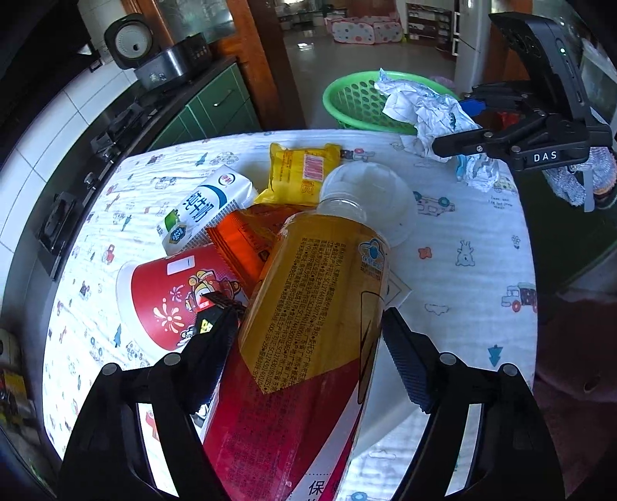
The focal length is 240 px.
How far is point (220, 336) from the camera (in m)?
0.09
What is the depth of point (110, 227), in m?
0.31
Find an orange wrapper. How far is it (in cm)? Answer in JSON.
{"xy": [239, 242], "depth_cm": 15.1}
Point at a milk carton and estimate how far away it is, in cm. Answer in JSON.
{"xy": [204, 208], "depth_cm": 21.1}
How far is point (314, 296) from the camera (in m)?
0.09
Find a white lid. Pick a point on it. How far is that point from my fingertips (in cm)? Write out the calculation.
Where the fingertips would meet: pixel (310, 310), depth ≈ 13.1 cm
White lid: pixel (370, 196), depth ≈ 19.5 cm
Ahead = object depth - fingertip depth = 19.5 - 13.1 = 6.4 cm
Right of the fingertips ≈ 5.1 cm
Down from the fingertips ≈ -7.9 cm
Straight-line distance = √(ahead² + right² + down²) = √(6.4² + 5.1² + (-7.9)²) = 11.4 cm
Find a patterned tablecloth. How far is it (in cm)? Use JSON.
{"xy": [462, 269], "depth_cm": 17.9}
